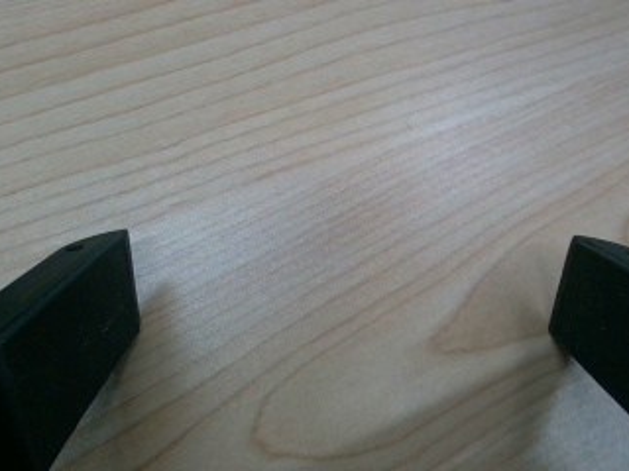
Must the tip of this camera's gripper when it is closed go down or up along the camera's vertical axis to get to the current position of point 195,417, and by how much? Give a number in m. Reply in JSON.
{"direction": "down", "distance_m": 0.031}

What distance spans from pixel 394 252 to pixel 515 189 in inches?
1.49

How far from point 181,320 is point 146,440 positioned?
2.5 centimetres

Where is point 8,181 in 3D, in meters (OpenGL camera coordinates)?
(-0.081, 0.014, -0.111)

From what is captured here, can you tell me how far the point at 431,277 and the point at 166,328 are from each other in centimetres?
6.3

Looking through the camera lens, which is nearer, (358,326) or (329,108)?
(358,326)

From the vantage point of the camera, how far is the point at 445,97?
0.411 ft

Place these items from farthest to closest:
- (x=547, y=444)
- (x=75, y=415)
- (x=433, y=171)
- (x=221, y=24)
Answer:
(x=221, y=24) → (x=433, y=171) → (x=547, y=444) → (x=75, y=415)

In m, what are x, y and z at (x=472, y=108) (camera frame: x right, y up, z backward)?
(0.046, 0.037, -0.124)

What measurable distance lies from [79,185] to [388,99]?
0.09m

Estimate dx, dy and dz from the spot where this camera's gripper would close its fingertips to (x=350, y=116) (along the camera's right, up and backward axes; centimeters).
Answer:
(0.3, 4.1, -0.8)

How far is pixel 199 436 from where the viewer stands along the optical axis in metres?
0.09

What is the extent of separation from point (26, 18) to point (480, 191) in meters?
0.15

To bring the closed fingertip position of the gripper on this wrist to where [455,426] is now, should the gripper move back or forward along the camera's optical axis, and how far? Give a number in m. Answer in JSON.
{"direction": "back", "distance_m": 0.025}

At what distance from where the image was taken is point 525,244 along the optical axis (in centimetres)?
10.6

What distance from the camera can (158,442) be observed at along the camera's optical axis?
86 mm

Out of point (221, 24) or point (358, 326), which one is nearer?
point (358, 326)

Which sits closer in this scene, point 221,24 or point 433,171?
point 433,171

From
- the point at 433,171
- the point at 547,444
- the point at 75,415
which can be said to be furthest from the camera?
the point at 433,171

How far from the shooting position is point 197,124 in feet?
0.39

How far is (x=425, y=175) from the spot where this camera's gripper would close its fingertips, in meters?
0.03

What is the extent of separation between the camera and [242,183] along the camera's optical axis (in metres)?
0.11

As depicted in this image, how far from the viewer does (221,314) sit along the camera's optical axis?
9.8 cm

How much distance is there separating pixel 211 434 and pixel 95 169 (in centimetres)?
7.5

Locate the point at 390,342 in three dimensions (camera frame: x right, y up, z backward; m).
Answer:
(0.017, -0.024, -0.096)

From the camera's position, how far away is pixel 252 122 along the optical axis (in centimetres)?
12.0

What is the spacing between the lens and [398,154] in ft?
0.38
